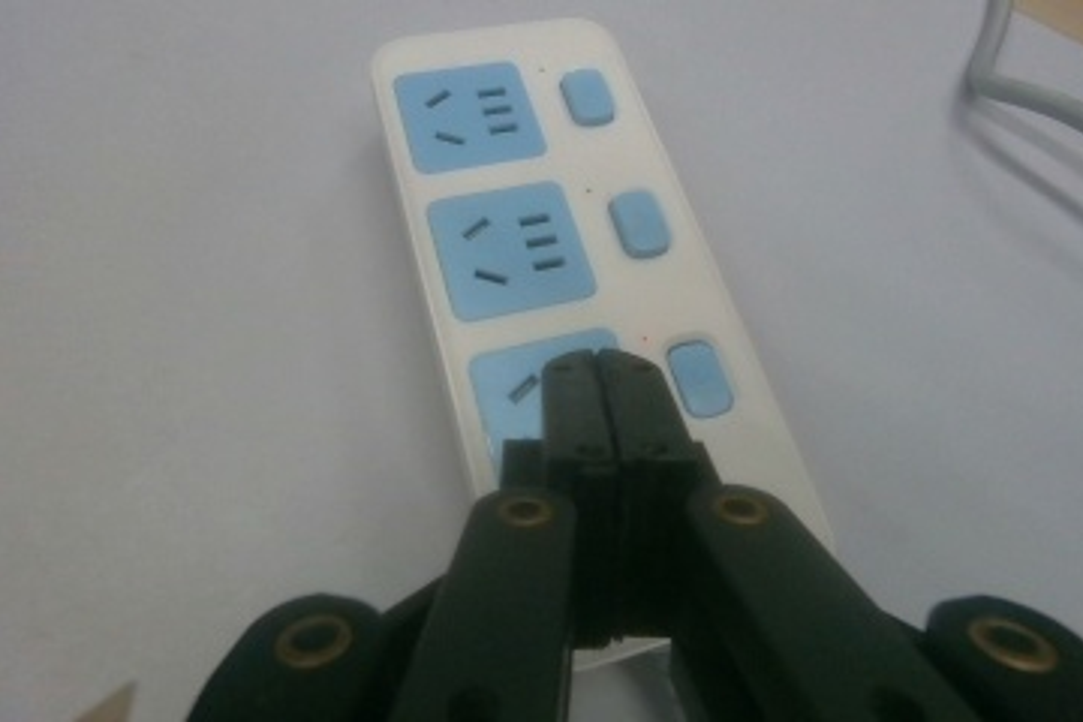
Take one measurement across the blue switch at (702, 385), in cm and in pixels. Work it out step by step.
True size ≈ 1.7 cm
Opposite edges: (687, 344), (714, 415)
Apparent size = sqrt((714 - 687)^2 + (415 - 344)^2) = 76 px
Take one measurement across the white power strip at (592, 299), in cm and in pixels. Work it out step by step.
True size ≈ 7.0 cm
Opposite edges: (444, 363), (707, 251)
Apparent size = sqrt((707 - 444)^2 + (363 - 251)^2) = 286 px
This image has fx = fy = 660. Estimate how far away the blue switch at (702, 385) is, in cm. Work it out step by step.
Distance from the camera = focal length * true size / apparent size = 660 * 1.7 / 76 = 14.8 cm
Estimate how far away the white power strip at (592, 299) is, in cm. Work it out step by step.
Distance from the camera = focal length * true size / apparent size = 660 * 7.0 / 286 = 16.2 cm
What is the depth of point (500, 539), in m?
0.067
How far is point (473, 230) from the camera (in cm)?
15.5
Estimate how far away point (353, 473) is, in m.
0.160
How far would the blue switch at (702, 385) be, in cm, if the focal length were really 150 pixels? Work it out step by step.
Distance from the camera = focal length * true size / apparent size = 150 * 1.7 / 76 = 3.4 cm
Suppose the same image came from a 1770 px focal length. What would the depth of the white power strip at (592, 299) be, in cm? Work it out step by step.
Distance from the camera = focal length * true size / apparent size = 1770 * 7.0 / 286 = 43.3 cm
